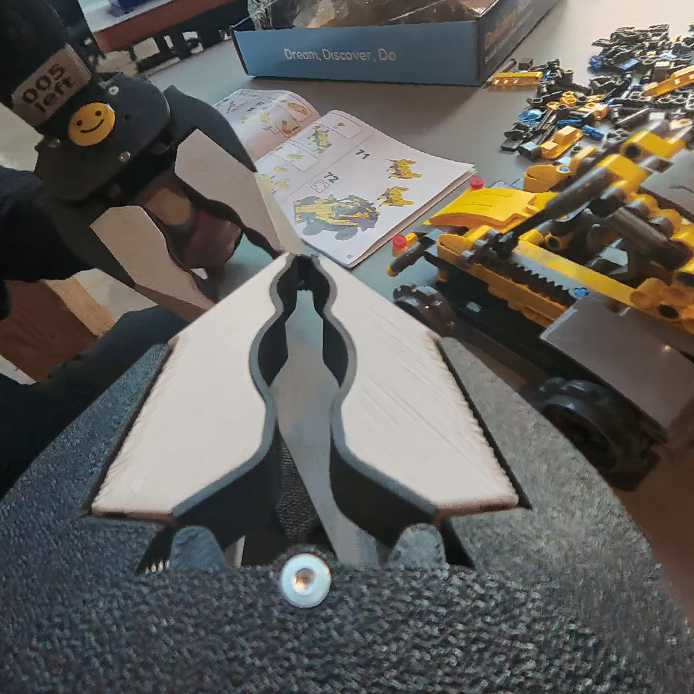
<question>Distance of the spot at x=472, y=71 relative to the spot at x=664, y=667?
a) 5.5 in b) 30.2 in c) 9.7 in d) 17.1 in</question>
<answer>d)</answer>
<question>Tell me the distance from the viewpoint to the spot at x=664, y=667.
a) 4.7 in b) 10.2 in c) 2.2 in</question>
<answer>c)</answer>
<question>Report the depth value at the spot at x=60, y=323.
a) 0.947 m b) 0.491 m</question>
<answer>a)</answer>
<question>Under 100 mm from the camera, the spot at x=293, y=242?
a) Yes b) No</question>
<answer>b)</answer>
